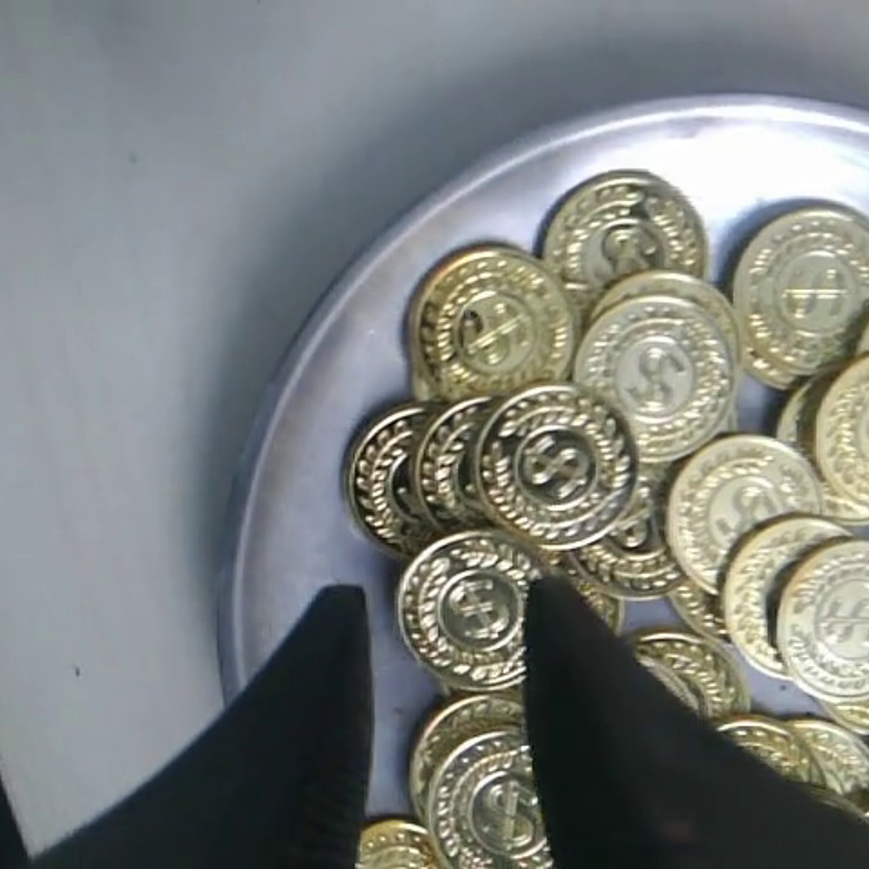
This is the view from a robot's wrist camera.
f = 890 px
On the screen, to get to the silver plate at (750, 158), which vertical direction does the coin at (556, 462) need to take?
up
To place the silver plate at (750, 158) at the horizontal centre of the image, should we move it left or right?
left
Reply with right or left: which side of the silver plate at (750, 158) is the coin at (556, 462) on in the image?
left
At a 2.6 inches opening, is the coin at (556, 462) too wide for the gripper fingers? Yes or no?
no
